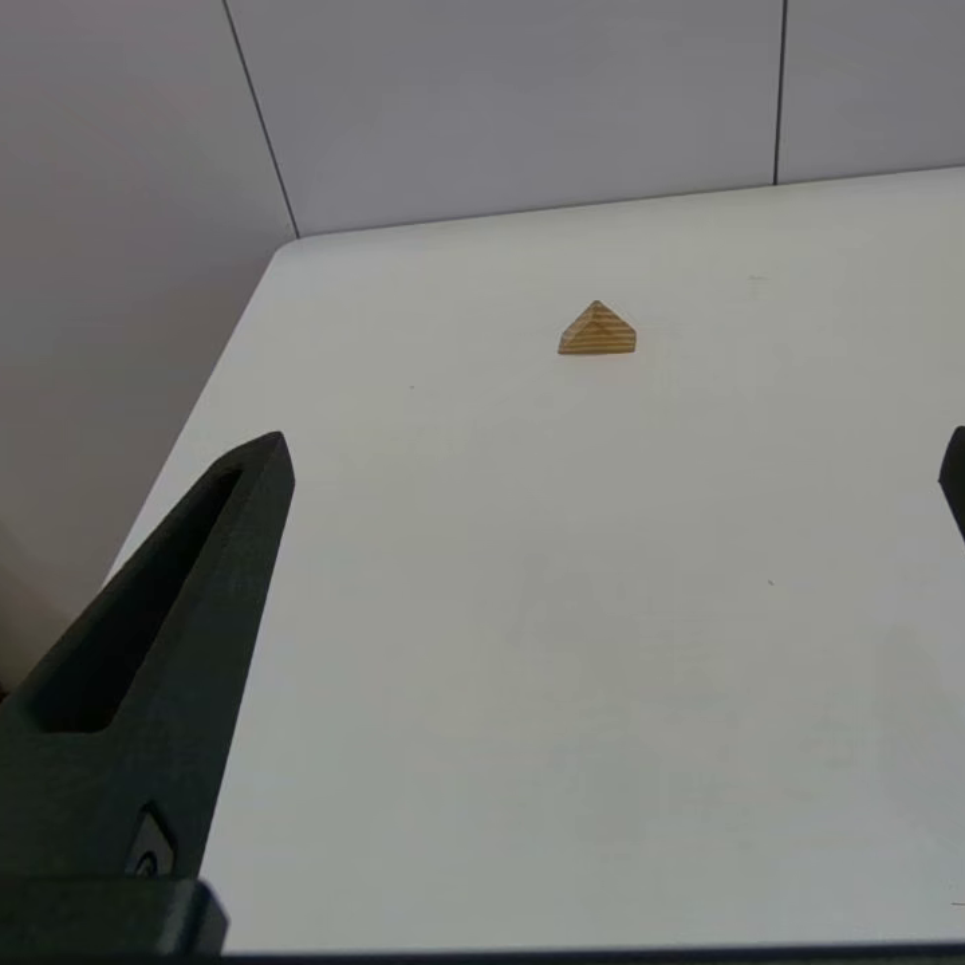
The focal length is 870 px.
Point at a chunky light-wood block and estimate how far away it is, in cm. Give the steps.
Pixel: (598, 337)
Edge pixels: (566, 328), (631, 326)
Span in the image = √((631 - 566)² + (328 - 326)²) = 65 px
Real span ≈ 4.0 cm
Depth = focal length · real span / span in the image = 870 · 4.0 / 65 = 53.5 cm
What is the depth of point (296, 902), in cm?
29.9
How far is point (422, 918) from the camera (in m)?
0.291
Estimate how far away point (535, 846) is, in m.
0.307
